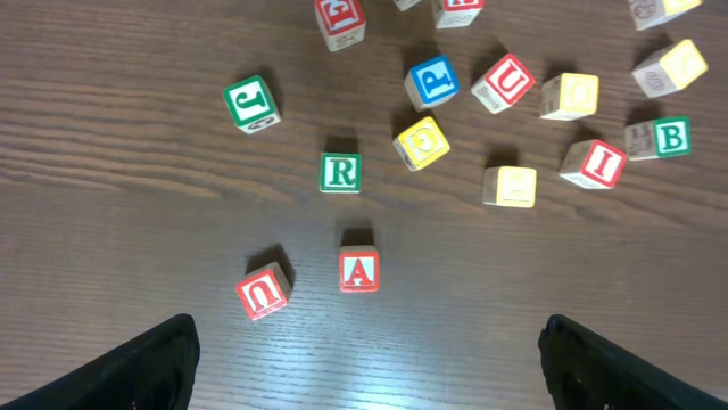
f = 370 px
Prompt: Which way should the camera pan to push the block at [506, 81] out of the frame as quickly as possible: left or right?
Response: left

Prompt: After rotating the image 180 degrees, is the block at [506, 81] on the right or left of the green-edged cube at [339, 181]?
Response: left

